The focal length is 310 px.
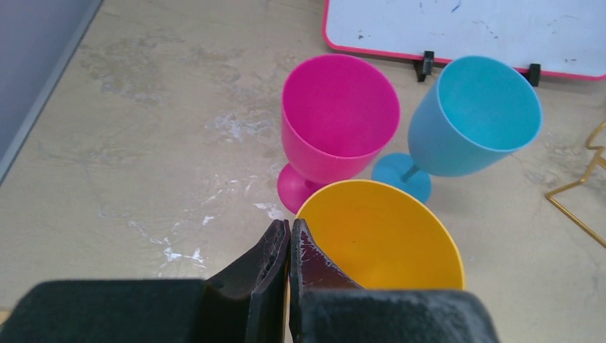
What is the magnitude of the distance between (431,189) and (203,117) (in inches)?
11.49

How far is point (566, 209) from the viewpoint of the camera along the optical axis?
0.39 metres

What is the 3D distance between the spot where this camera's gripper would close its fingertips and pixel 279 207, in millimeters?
198

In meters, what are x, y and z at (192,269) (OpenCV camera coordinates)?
(-0.116, 0.096, 0.309)

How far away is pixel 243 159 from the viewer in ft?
1.19

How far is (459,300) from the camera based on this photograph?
3.2cm

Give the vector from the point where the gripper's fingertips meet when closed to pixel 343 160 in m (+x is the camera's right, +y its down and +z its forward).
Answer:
(0.030, -0.034, 0.044)

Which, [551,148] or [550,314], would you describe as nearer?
[550,314]

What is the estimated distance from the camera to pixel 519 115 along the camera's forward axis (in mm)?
238

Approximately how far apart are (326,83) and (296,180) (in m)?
0.14

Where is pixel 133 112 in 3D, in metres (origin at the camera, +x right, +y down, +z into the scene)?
(-0.210, -0.075, 0.368)

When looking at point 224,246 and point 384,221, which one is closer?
point 384,221

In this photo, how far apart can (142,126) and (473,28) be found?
43.9cm

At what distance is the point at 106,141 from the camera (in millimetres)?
350

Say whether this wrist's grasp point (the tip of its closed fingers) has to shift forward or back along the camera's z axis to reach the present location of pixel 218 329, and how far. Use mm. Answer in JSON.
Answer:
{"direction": "back", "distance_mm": 109}

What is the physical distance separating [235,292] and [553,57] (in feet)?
1.75

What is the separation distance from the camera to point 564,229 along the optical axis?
0.38 m

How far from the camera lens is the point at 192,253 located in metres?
0.32

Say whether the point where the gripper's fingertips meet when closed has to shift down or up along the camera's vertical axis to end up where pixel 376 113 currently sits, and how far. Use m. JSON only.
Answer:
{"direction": "up", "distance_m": 0.072}

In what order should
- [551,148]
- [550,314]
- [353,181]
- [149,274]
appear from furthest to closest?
[551,148], [550,314], [149,274], [353,181]

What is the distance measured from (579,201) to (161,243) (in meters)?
0.51

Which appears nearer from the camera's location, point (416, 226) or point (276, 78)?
point (416, 226)

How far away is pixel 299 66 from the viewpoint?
213 millimetres

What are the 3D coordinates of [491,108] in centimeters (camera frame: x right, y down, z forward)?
(15.7, -5.6, 26.1)

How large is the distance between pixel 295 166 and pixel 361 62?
0.300 feet

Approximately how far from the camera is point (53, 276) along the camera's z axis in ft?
0.96

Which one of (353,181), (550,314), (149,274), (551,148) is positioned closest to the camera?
(353,181)
